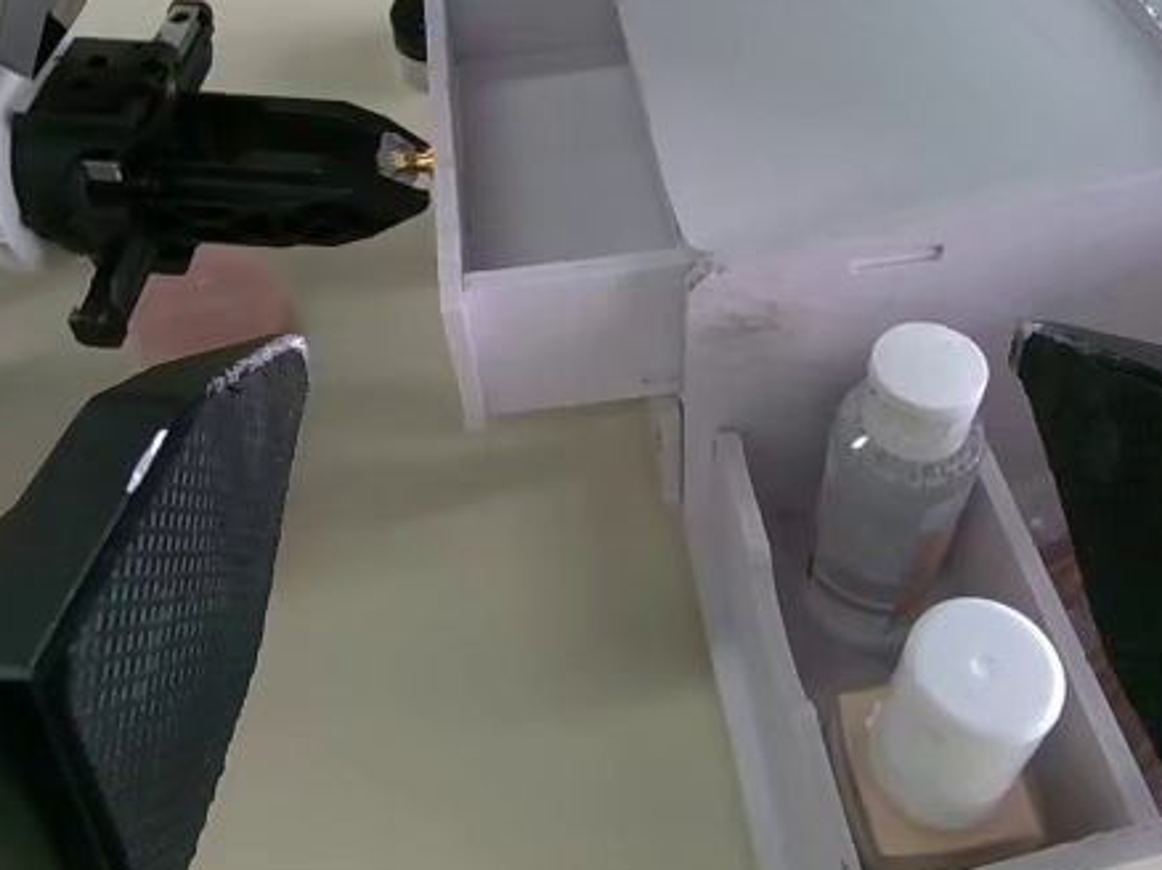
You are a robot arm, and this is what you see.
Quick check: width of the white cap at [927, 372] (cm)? 2.2 centimeters.
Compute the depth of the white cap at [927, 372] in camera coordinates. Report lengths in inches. 8.2 inches.
